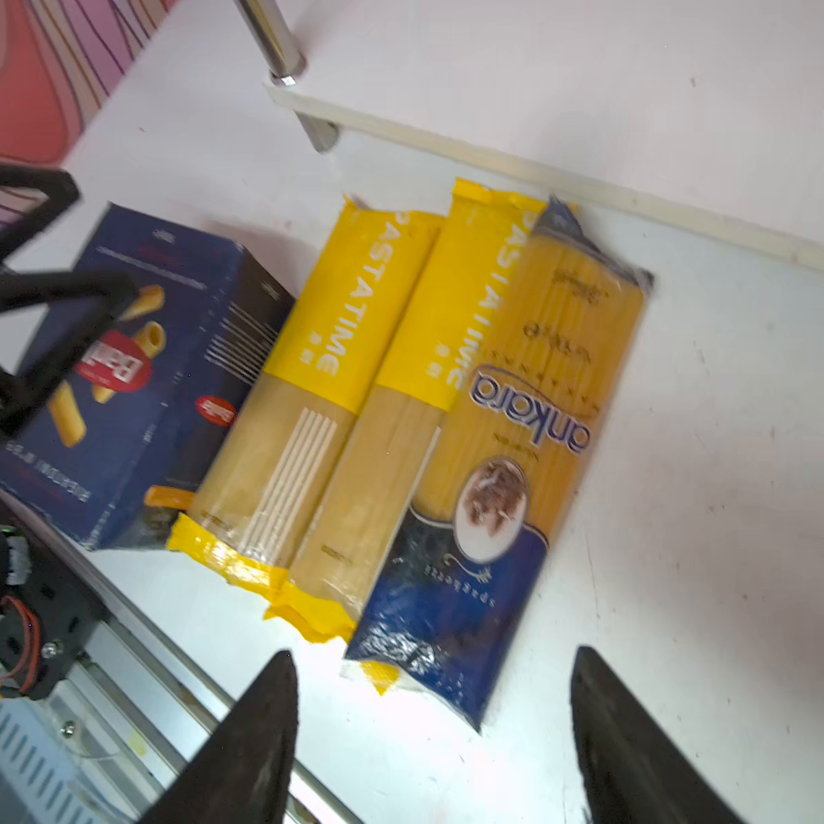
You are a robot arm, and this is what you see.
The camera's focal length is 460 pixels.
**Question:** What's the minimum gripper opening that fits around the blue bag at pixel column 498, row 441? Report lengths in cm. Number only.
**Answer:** 8.7

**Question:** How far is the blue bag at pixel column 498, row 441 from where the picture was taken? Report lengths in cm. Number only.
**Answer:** 26.7

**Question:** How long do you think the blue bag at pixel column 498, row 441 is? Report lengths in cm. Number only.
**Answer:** 26.2

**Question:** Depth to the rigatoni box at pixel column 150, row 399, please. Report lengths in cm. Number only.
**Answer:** 28.9

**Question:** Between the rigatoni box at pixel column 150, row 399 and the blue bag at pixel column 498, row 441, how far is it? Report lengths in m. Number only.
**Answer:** 0.216

